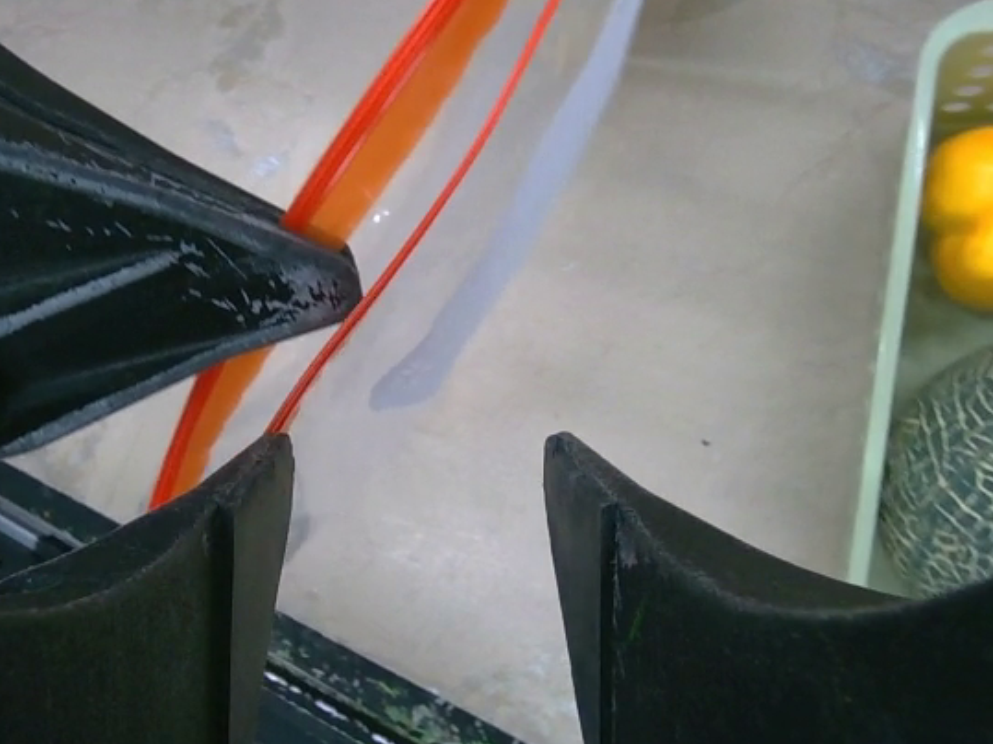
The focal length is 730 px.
Prompt: Project the fingertip-to-grey-green melon vector onto the approach axis: how long is it, in centimetres?
Response: 2.8

Prompt: Which direction, left or right, aligns the end effector with the grey-green melon?
Response: right

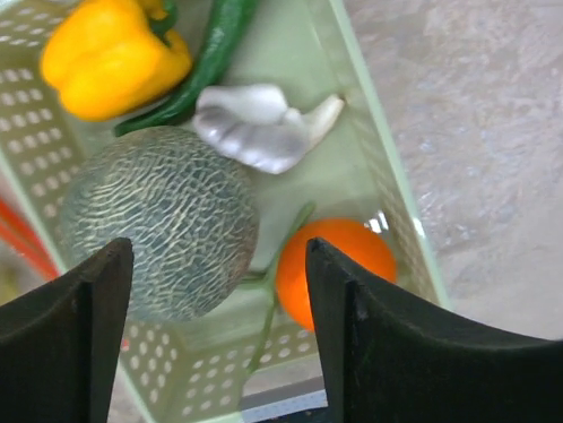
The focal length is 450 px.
Prompt: Project the fingertip-to-small orange fruit at (358, 242) vector onto the approach axis: how long is it, in centimetres?
Response: 6.8

Prompt: Which direction, left or right, aligns the end effector with the bell pepper at (115, 55)?
Response: left

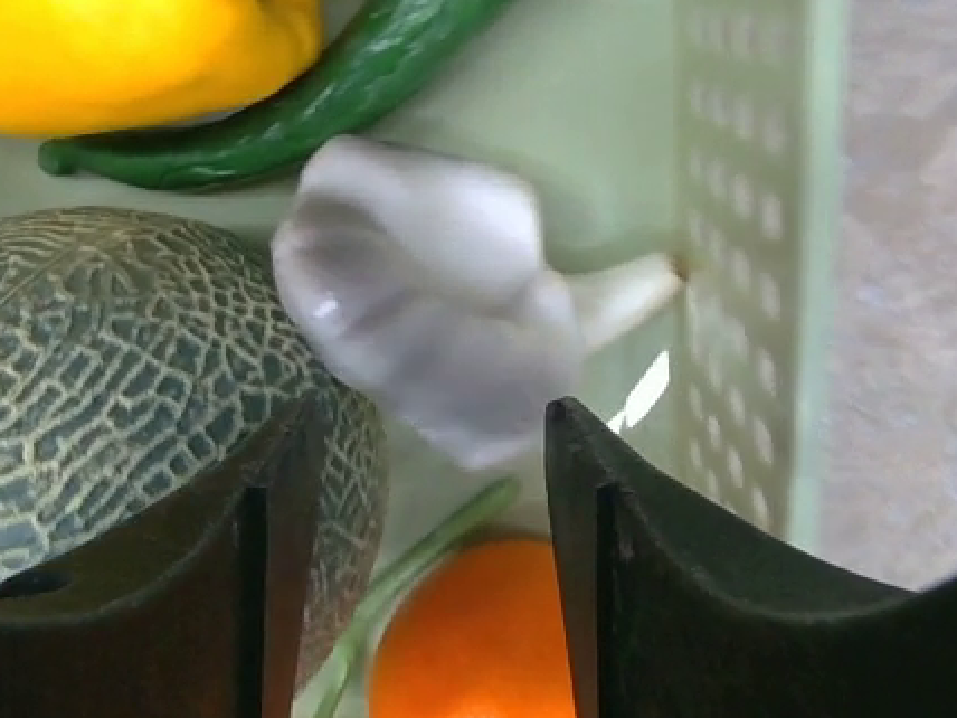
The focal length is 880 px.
Prompt: Project the fingertip-to-pale green basket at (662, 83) vector onto the approach axis: how long is it, in centimetres?
Response: 9.5

Prompt: Which direction, left or right, aligns the end effector with the pale green basket?
Response: right

